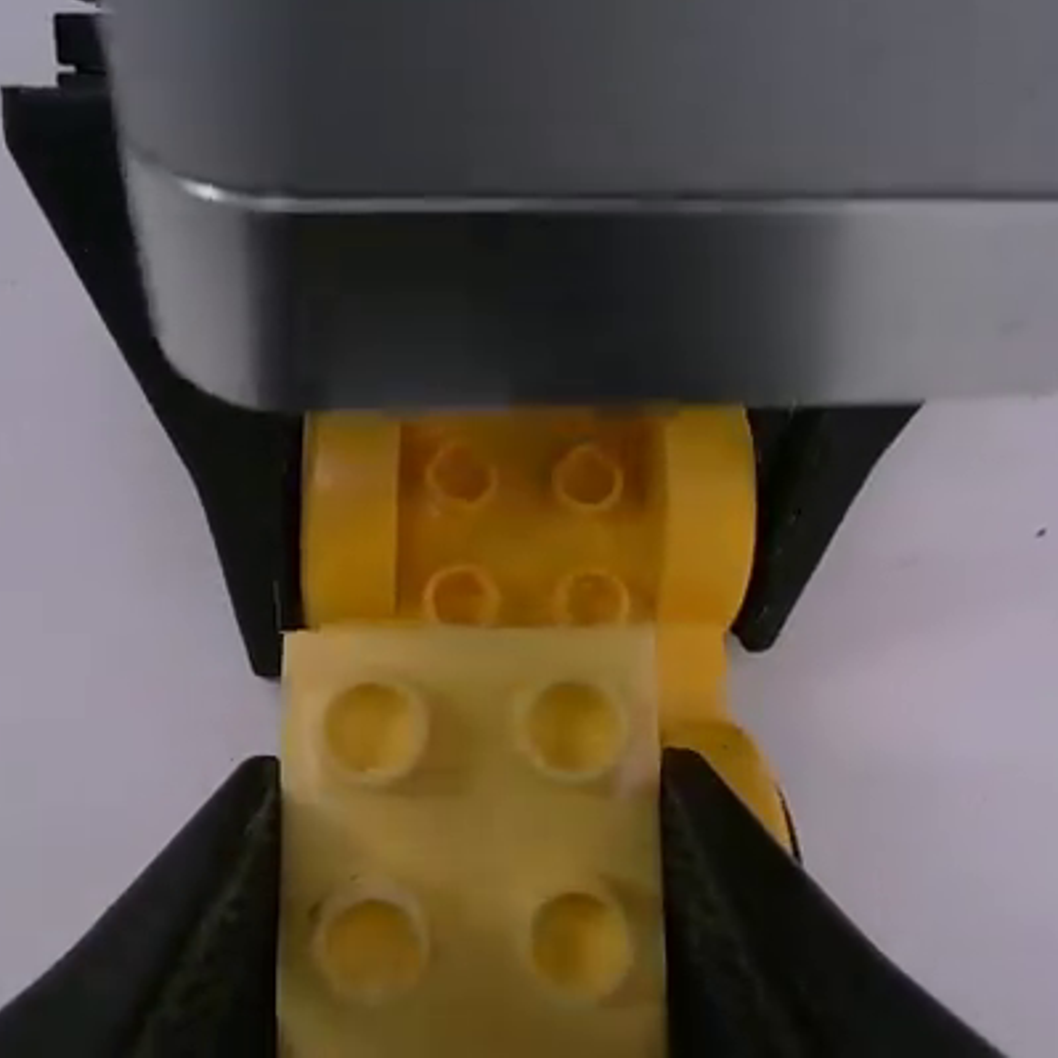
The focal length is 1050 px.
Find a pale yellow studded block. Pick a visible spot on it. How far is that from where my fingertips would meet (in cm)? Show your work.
Where the fingertips would meet: pixel (477, 815), depth ≈ 9.5 cm
Pale yellow studded block: pixel (470, 767), depth ≈ 9.0 cm
Ahead = object depth - fingertip depth = 9.0 - 9.5 = -0.5 cm
Right of the fingertips ≈ -0.1 cm
Down from the fingertips ≈ -0.6 cm
Total distance = √(ahead² + right² + down²) = √((-0.5)² + (-0.1)² + (-0.6)²) = 0.8 cm
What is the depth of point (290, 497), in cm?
12.4
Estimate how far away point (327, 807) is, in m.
0.088
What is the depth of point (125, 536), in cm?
15.2
